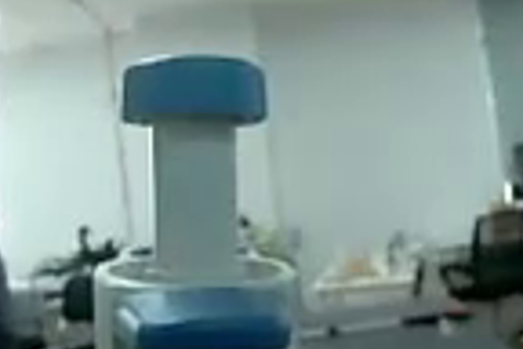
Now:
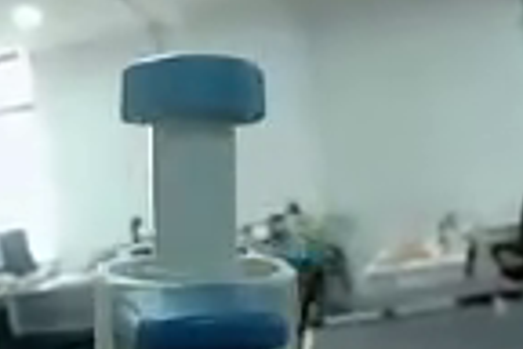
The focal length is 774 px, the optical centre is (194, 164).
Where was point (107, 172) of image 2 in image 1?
[58, 178]
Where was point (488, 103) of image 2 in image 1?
[442, 124]
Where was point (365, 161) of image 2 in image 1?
[316, 178]
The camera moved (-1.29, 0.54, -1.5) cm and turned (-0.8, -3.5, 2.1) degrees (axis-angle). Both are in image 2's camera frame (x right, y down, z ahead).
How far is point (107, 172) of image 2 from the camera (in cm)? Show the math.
Same point in image 1: (58, 178)
Lens distortion: small
Corrected for the turn = (58, 178) rotated by (0.8, 3.5, -2.1) degrees = (107, 171)
Parallax in y = 171 - 172 = -1 px, too small to triangulate
Estimated depth: about 563.7 cm
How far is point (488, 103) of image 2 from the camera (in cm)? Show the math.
Same point in image 1: (442, 124)
Lens distortion: too large to triangulate
Estimated depth: about 500.1 cm
